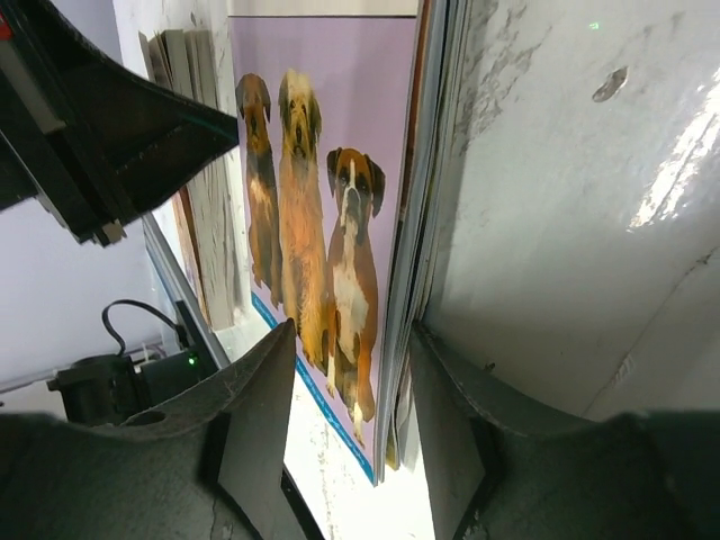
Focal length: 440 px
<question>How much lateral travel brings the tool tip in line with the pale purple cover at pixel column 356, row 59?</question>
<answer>To be in line with the pale purple cover, the fingertips should slide 2 millimeters right.</answer>
